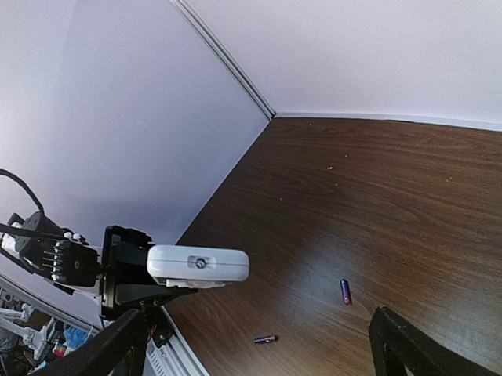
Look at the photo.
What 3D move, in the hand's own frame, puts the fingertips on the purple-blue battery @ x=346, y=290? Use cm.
Right: 15.0 centimeters, down: 23.4 centimeters and forward: 23.9 centimeters
